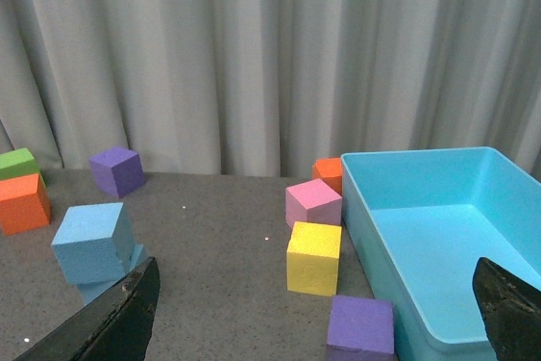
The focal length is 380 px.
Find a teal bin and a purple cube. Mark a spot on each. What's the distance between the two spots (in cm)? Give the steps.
Teal bin: pixel (427, 211), depth ≈ 60.9 cm
Purple cube: pixel (360, 326), depth ≈ 35.0 cm
Difference in the image plane ≈ 18.4 cm
Depth difference = 60.9 − 35.0 = 25.9 cm
Straight-line distance = √(difference in the image plane² + depth difference²) = √(18.4² + 25.9²) = 31.8 cm
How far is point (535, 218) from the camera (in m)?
0.488
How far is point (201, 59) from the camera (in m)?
0.630
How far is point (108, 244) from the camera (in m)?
0.382
